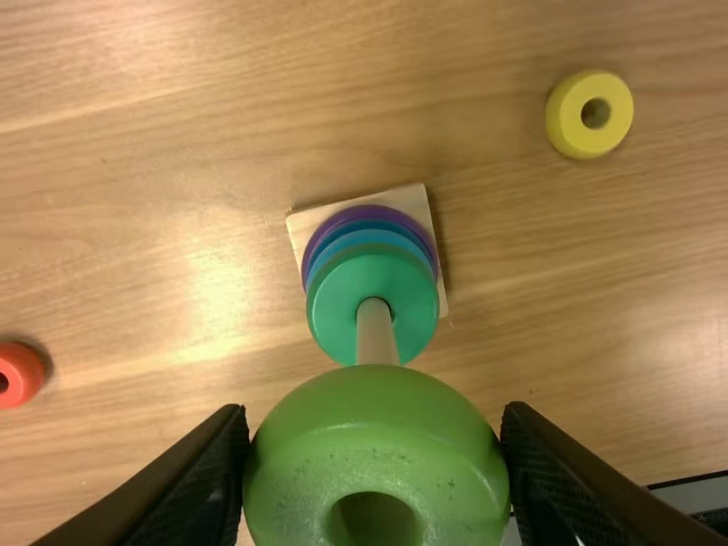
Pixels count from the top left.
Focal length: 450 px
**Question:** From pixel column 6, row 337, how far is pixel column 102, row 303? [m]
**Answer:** 0.07 m

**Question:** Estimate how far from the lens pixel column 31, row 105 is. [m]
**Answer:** 0.25 m

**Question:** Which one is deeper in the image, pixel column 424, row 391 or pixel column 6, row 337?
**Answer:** pixel column 6, row 337

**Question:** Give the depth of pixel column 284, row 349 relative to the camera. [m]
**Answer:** 0.30 m

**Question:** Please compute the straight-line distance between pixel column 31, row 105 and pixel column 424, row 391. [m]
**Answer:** 0.29 m

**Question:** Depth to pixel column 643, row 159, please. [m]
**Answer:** 0.28 m

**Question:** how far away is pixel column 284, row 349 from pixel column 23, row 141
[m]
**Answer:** 0.20 m

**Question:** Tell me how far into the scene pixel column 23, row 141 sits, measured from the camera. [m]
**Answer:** 0.26 m

